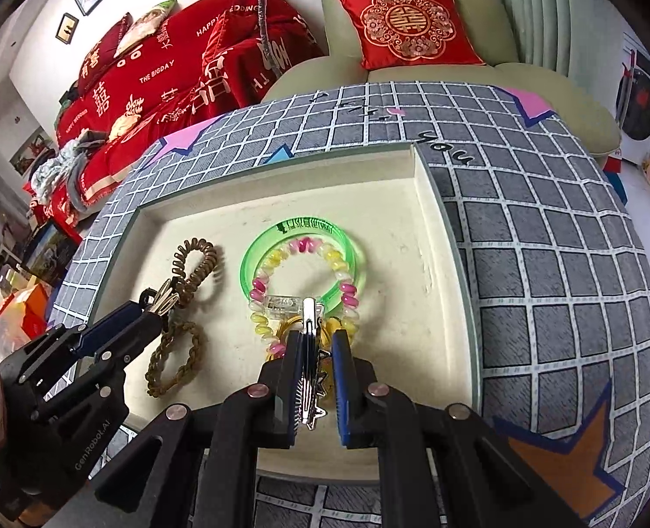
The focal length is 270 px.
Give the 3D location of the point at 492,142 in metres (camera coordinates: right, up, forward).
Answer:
(0.174, 0.127, 0.217)

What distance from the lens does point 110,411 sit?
0.266 feet

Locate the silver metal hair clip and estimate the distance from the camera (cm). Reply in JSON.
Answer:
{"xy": [308, 358], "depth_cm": 11.0}

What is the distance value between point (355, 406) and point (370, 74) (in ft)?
2.847

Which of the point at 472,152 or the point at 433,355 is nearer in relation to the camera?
the point at 433,355

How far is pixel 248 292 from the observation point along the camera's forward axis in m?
0.166

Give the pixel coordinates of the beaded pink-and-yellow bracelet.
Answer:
[305,293]

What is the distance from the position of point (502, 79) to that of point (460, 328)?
0.794 metres

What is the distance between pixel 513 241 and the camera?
0.156 m

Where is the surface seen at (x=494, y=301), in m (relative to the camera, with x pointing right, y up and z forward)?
(0.105, -0.022, 0.140)

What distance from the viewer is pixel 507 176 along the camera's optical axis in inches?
7.44

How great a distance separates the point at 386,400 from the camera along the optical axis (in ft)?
0.234

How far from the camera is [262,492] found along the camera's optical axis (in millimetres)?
108

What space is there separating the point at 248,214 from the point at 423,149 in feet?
0.573

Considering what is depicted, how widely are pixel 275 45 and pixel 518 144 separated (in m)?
0.945

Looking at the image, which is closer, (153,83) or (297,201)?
(297,201)

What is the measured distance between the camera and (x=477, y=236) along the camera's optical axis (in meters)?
0.166

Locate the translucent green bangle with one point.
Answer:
(298, 265)

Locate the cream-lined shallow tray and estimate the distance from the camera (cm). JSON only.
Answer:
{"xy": [427, 219], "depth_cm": 17.5}

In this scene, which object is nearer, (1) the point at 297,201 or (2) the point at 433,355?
(2) the point at 433,355

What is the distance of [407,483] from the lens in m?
0.040

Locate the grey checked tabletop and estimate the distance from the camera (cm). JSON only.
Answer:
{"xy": [539, 280], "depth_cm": 13.7}
